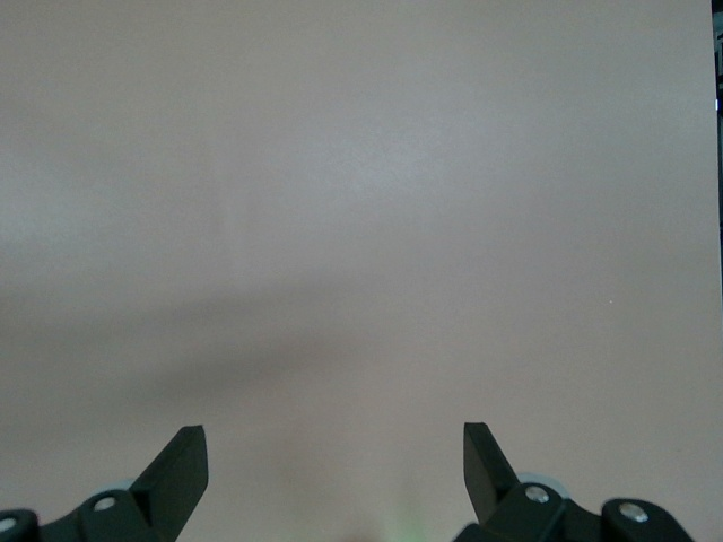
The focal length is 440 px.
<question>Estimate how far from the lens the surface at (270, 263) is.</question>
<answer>The camera is 64.9cm from the surface at (270, 263).</answer>
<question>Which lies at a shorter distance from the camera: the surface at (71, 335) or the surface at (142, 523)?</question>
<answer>The surface at (142, 523), it seems.</answer>
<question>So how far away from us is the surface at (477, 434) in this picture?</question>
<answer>The camera is 14.3cm from the surface at (477, 434).</answer>
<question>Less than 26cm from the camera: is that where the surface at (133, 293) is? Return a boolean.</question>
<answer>false</answer>
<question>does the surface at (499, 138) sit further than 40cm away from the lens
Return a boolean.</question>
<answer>true</answer>
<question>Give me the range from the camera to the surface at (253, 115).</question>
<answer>The depth is 61.4cm.</answer>
